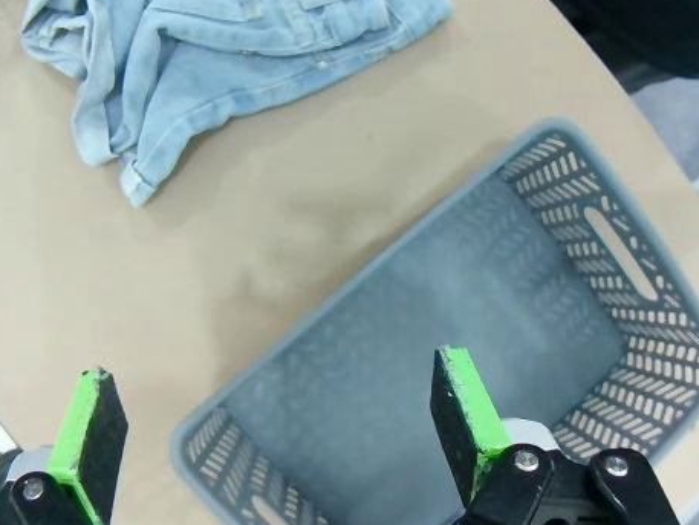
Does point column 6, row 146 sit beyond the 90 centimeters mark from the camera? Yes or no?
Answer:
No.
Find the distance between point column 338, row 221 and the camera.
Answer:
41.5 centimeters.
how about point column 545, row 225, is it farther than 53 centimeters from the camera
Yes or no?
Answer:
No.
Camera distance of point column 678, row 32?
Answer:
46.0 centimeters.
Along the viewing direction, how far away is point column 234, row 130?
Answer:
40.9 centimeters.
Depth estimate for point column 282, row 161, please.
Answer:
41.2 centimeters.
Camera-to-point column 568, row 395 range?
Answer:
42.5 centimeters.
